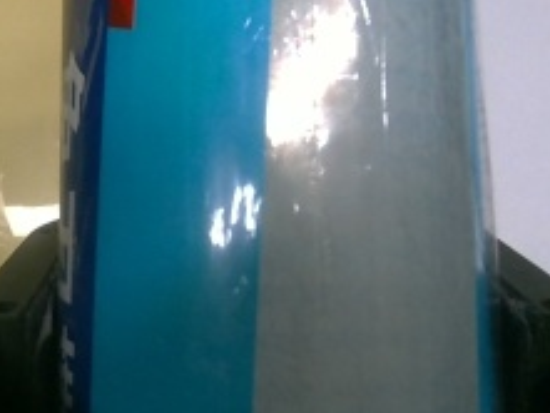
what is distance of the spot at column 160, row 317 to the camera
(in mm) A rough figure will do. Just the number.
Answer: 69
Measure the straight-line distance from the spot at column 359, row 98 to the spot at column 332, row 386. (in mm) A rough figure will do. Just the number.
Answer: 38
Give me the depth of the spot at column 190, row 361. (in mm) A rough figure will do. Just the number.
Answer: 70
